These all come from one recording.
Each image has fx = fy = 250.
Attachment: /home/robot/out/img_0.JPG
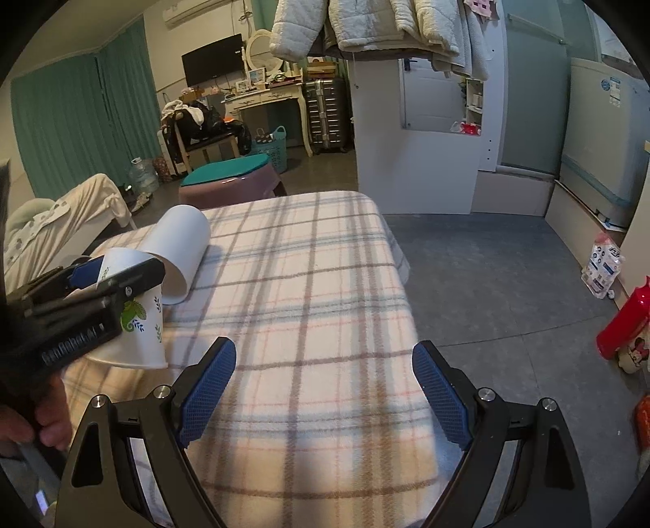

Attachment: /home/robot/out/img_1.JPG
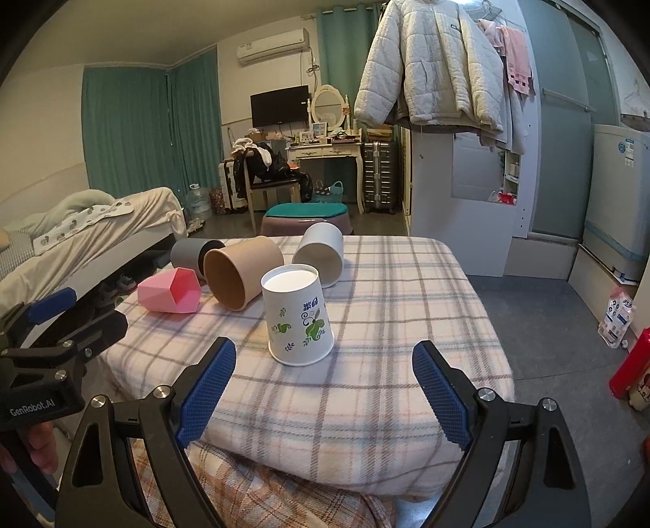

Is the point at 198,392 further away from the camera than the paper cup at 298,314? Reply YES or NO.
NO
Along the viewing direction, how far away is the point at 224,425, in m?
Roughly 0.181 metres.
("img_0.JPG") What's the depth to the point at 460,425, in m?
Looks like 0.060 metres.
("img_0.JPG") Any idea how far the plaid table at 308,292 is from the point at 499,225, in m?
About 1.329 metres.
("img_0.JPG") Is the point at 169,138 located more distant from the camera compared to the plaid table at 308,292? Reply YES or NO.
YES
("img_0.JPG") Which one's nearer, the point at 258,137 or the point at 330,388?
That's the point at 330,388.
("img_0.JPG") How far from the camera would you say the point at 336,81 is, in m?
The camera is 1.663 metres from the point at 336,81.
